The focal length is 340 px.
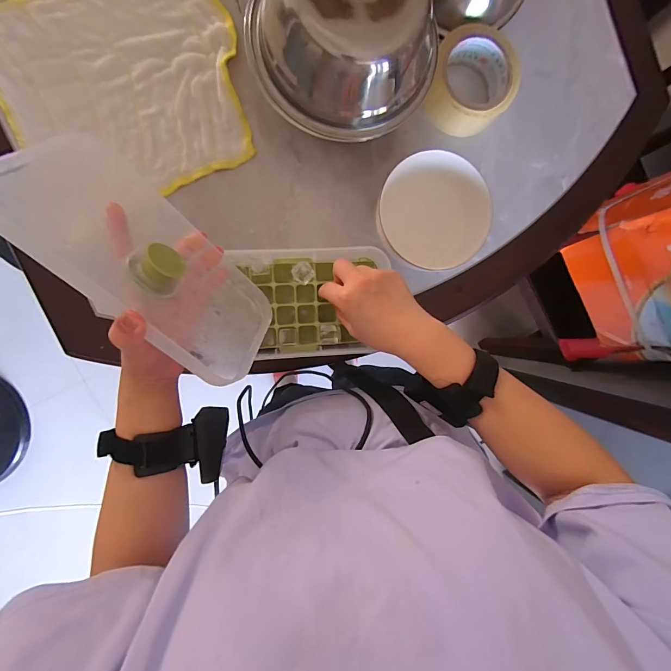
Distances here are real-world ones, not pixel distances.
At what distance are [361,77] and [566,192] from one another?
0.318 metres

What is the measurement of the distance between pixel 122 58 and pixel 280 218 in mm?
239

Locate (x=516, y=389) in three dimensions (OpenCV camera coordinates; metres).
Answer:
(0.157, 0.047, 0.296)

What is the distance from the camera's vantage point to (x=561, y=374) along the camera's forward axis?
0.894 m

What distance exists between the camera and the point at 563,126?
0.457 meters

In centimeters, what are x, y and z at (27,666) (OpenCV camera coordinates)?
(-17.6, 18.9, 19.5)

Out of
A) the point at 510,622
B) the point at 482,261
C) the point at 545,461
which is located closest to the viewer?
the point at 510,622

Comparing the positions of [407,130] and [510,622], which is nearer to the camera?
[510,622]

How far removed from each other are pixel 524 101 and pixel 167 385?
1.826 ft

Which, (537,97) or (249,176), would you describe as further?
(537,97)

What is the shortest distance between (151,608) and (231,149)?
431mm

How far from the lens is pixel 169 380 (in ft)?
1.064

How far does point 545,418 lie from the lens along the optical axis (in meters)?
0.291

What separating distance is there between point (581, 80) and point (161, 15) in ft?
1.735

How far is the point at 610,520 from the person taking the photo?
228 millimetres

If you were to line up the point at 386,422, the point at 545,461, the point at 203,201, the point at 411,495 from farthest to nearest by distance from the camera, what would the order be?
the point at 203,201 → the point at 386,422 → the point at 545,461 → the point at 411,495

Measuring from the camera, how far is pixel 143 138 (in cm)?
38.7

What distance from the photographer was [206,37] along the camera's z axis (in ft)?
1.275

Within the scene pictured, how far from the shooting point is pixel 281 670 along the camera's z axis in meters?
0.147

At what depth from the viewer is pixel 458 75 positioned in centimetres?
44.2

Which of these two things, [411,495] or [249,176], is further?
[249,176]

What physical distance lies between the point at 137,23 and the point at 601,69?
58.4cm

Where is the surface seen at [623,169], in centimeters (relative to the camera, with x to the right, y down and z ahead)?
(39.4, -22.7, 46.6)
